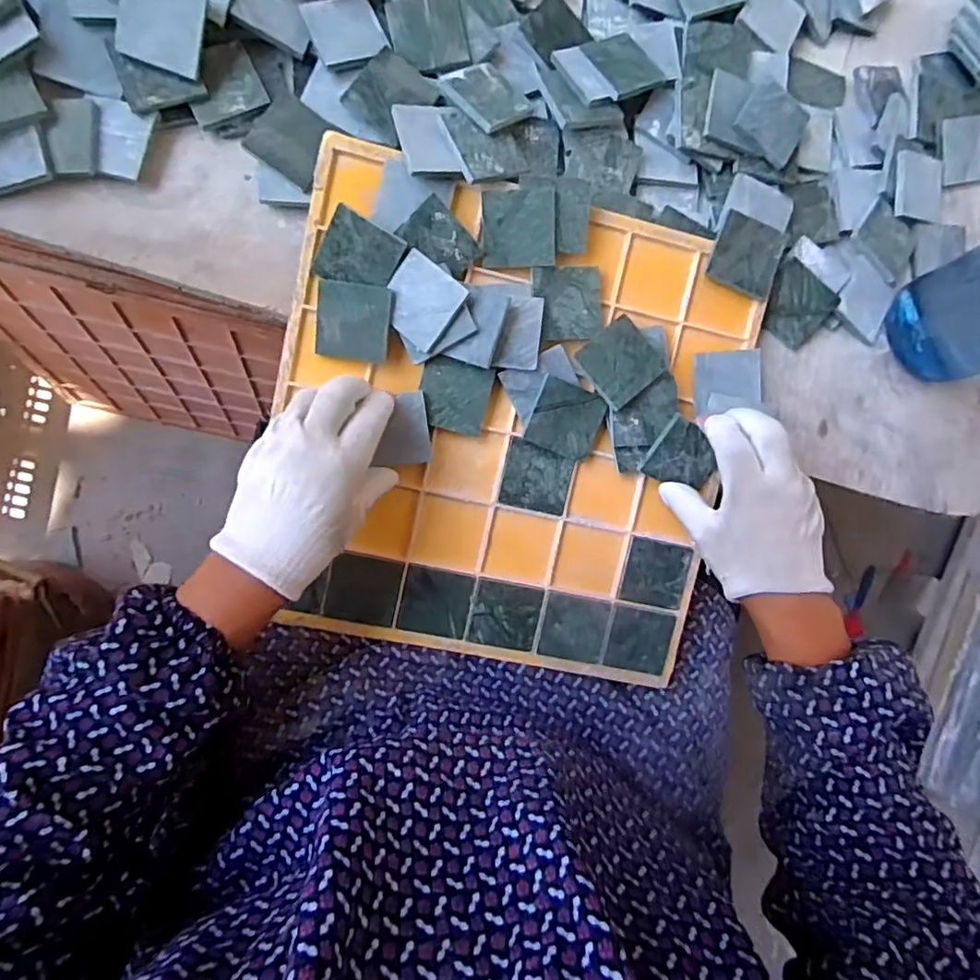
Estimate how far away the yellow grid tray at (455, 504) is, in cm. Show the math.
Opposite edges: (598, 210), (486, 656)
Physical span ≈ 32.6 cm
Span in the image = sqrt((598 - 486)^2 + (656 - 210)^2) = 460 px
Focal length ≈ 600 px
Distance = focal length * physical span / span in the image = 600 * 32.6 / 460 = 42.5 cm
